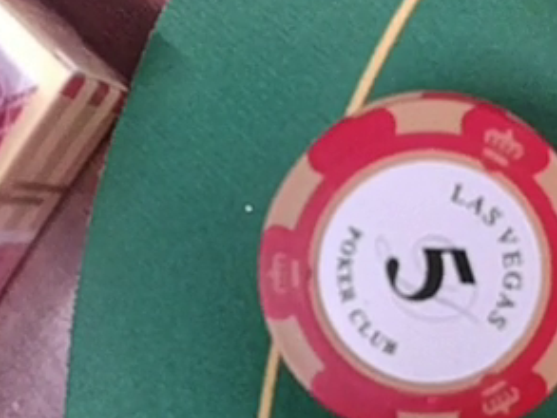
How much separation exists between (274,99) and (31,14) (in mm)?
42

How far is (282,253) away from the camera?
75 mm

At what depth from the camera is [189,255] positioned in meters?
0.100

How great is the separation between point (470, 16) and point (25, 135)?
0.066 meters

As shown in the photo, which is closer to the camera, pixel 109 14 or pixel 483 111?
pixel 483 111

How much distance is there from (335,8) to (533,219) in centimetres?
4.6

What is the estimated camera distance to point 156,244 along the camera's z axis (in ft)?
0.331

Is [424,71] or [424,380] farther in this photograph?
[424,71]

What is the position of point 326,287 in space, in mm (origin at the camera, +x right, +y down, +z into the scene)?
(5, 9, 74)

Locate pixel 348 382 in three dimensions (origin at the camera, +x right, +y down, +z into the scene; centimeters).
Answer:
(0.8, 2.0, 7.3)

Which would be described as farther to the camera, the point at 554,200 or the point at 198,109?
the point at 198,109

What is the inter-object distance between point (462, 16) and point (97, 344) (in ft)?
0.254

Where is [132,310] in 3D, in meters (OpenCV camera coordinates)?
(-0.024, 0.016, 0.102)

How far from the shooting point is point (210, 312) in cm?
9.8

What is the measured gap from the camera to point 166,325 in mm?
100

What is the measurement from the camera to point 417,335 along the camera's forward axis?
0.071 meters

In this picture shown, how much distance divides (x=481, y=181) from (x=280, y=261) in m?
0.025

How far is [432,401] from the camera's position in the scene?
7.0 centimetres

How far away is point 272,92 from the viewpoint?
0.097 metres

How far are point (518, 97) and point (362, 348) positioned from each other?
1.73 inches

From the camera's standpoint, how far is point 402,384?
0.234 ft
